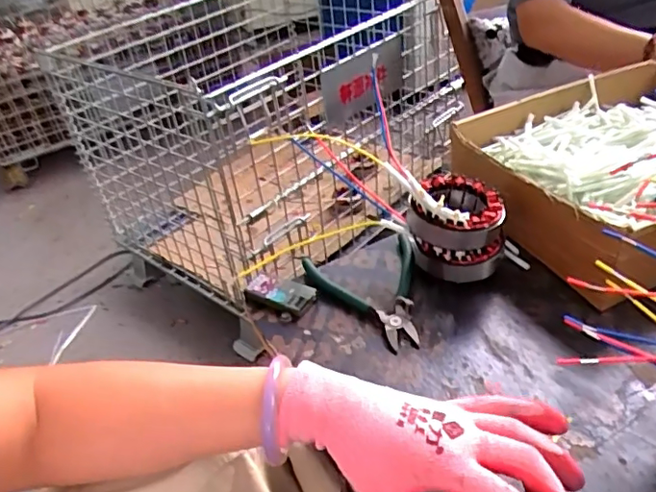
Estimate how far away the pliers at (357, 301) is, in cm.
54.6
